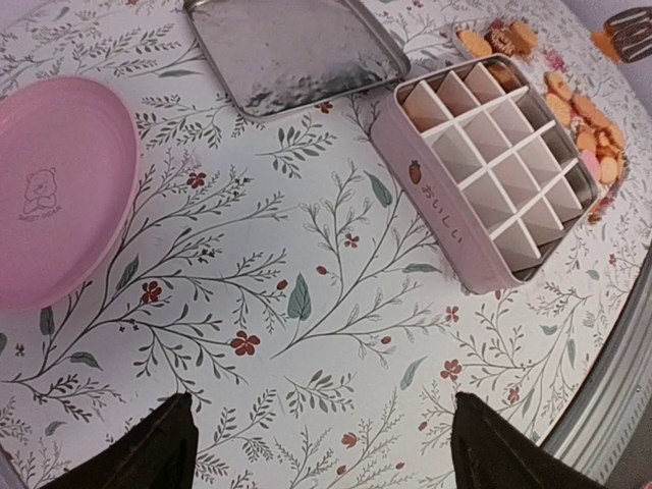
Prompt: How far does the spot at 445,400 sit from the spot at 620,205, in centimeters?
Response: 39.0 centimeters

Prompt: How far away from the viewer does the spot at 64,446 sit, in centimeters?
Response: 17.6 centimeters

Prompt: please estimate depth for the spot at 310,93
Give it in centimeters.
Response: 28.9 centimeters

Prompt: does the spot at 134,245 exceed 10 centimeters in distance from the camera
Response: yes

